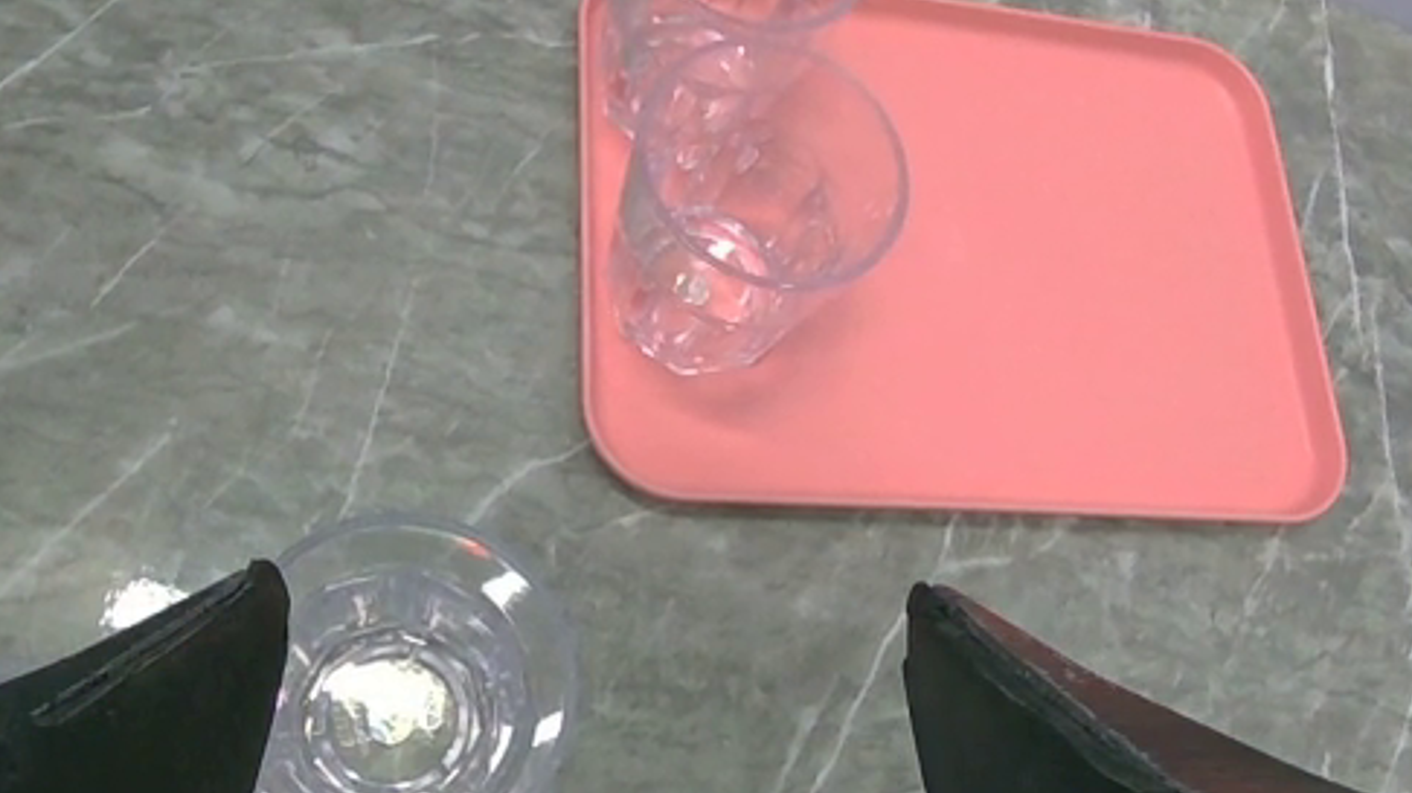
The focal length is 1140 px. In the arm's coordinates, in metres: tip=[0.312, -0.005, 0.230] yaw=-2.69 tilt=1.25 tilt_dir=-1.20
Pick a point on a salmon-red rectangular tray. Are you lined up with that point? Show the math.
Salmon-red rectangular tray: at (1085, 332)
Going straight down, the gripper lands at: (446, 765)
Error right in the picture ≈ 0.235 m
Error up in the picture ≈ 0.174 m
Picture right, in the arm's axes = (cos(yaw), sin(yaw)) = (cos(-2.69), sin(-2.69)) = (-0.900, -0.436)
Picture up, in the arm's axes = (-sin(yaw), cos(yaw)) = (0.436, -0.900)
Move = error right × picture right + error up × picture up = 0.235 × (-0.900, -0.436) + 0.174 × (0.436, -0.900) = (-0.136, -0.259) m
Target = tip + move = (0.312, -0.005) + (-0.136, -0.259) = (0.176, -0.264) m
Length of the move = √((-0.136)² + (-0.259)²) = 0.293 m
Lined up (within 0.02 m)? 0.293 ≥ 0.02, so no
